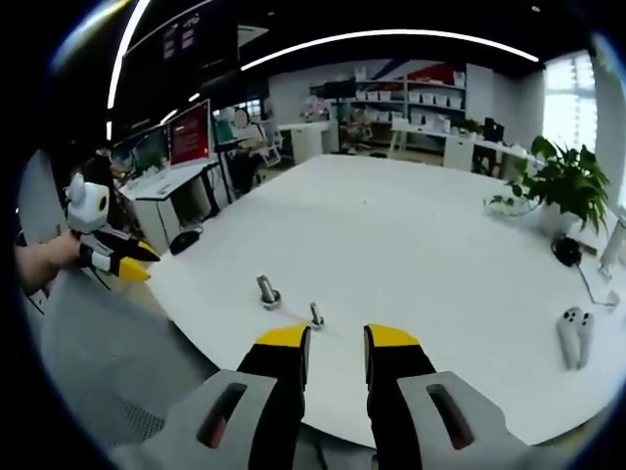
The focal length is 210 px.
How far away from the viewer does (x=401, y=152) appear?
432.1cm

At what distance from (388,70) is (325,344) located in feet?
20.156

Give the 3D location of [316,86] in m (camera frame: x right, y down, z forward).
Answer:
(-0.343, -4.415, 5.012)

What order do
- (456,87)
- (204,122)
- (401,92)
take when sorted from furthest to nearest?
(401,92) → (456,87) → (204,122)

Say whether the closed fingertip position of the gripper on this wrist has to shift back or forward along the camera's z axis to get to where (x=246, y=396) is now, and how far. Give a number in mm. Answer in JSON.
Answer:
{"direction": "back", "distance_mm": 76}

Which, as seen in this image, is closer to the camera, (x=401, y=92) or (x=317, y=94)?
(x=401, y=92)

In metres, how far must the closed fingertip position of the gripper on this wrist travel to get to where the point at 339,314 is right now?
0.212

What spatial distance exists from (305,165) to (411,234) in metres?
0.756

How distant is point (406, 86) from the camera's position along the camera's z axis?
4088mm

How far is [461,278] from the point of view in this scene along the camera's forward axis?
35.4cm

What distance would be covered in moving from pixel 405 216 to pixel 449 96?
5341 millimetres

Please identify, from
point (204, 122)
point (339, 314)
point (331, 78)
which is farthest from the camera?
point (331, 78)

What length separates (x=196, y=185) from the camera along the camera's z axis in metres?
2.183

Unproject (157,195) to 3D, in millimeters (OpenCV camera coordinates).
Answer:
(-561, -133, 506)

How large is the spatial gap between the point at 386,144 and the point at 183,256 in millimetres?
5521

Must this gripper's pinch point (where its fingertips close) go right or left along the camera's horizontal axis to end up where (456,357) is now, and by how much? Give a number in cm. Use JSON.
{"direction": "right", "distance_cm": 18.1}

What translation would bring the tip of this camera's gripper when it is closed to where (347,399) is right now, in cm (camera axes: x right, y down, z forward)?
(1.4, 15.8, 8.1)

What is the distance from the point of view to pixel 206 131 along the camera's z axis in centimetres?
59.9

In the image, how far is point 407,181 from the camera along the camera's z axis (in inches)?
30.72

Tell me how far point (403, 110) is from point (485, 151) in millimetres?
2583

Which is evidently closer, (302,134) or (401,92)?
(302,134)

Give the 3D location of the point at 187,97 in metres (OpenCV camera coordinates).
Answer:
(-3.579, -3.513, 3.476)

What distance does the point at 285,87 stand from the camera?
208.39 inches

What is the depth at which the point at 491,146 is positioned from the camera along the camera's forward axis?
2.162 meters

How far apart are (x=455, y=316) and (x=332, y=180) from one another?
0.687 m

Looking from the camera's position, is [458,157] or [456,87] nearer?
[458,157]

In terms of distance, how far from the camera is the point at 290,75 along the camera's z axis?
16.398 ft
